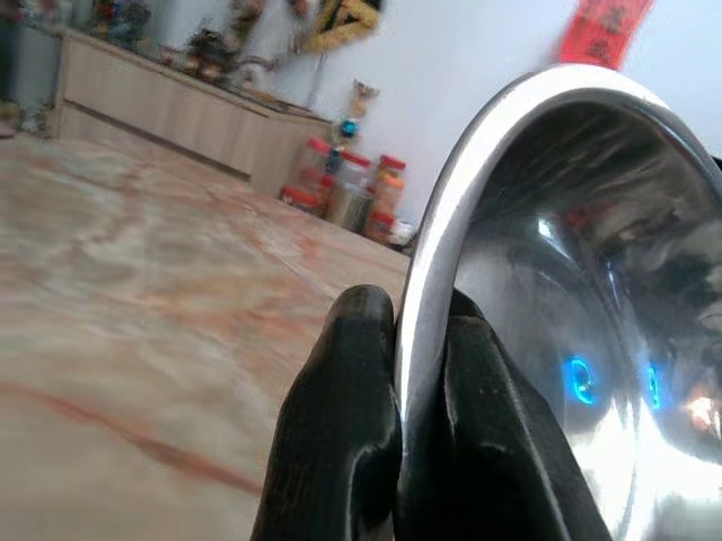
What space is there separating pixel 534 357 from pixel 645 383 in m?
0.051

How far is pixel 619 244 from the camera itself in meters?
0.147

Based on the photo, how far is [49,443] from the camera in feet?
0.904

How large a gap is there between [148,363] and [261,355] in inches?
4.11

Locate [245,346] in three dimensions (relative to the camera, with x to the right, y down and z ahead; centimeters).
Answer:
(-11.6, 7.2, 44.7)

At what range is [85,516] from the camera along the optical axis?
0.245 meters

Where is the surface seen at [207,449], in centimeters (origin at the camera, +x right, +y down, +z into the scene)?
(-10.9, 12.2, 31.8)

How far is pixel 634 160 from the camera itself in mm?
124

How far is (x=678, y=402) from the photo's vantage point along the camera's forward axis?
15.5cm

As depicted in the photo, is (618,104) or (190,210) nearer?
(618,104)

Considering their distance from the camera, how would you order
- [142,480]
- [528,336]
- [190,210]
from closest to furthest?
[528,336] < [142,480] < [190,210]

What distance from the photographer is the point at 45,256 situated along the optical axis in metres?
0.454

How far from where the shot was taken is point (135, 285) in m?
0.470

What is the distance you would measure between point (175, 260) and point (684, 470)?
0.532 meters

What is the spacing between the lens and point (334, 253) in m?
0.831

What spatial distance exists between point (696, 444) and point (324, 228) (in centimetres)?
83.0

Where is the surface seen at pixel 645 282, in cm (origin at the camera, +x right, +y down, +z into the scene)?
(9.3, 0.3, 15.1)

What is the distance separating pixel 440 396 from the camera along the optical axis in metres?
0.065

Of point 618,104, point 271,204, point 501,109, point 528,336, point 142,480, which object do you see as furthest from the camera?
point 271,204

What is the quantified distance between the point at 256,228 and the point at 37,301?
0.426 meters

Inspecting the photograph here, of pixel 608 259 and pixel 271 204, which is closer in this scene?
pixel 608 259
